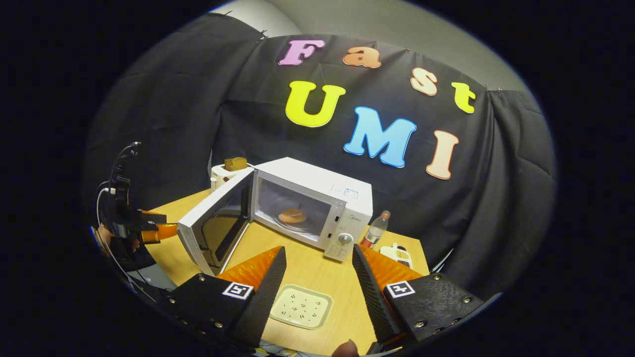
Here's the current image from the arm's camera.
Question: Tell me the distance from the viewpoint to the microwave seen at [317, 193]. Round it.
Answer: Roughly 18 in.

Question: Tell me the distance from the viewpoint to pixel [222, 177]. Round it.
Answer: Roughly 21 in.

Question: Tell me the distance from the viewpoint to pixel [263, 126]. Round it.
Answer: Roughly 35 in.

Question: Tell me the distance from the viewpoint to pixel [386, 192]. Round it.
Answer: Roughly 32 in.

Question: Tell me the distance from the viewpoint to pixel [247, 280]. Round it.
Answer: Roughly 3 in.

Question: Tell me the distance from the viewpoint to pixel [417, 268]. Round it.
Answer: Roughly 19 in.

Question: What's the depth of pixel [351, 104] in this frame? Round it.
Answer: Roughly 30 in.

